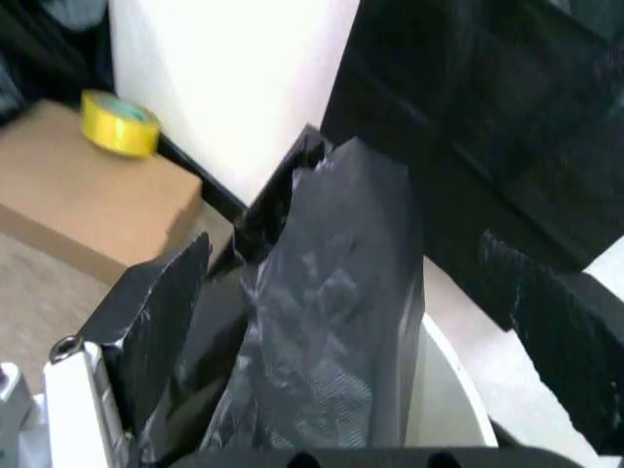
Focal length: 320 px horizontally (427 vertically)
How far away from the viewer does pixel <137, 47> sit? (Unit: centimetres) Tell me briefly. The distance from the camera to pixel <137, 47> is 57.6 centimetres.
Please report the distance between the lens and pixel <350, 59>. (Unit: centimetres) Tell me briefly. The z-distance from the camera to pixel <350, 59> is 35.1 centimetres.
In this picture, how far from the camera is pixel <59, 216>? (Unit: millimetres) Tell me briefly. The distance from the camera to pixel <59, 216> is 466 millimetres.
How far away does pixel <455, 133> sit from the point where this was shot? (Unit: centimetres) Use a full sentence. The estimated depth of pixel <455, 133> from the camera is 33.5 centimetres.
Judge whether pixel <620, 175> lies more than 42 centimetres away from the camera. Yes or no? No
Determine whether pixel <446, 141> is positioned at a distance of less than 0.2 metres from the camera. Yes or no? No
